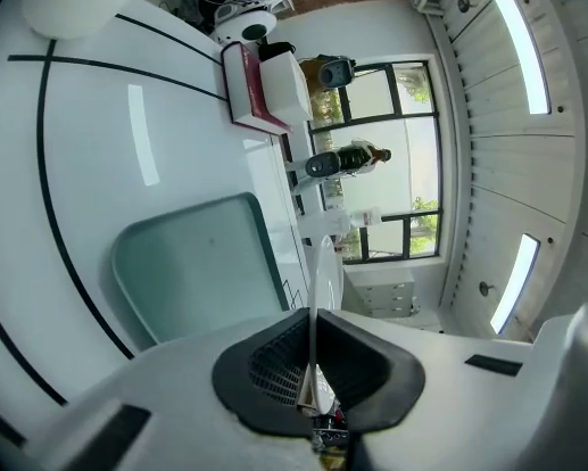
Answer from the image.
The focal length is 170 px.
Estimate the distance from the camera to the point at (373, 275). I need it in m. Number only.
2.89
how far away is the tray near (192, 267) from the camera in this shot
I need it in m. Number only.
0.18
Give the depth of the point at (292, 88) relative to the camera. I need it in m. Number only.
0.26
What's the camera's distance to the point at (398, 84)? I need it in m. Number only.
1.86
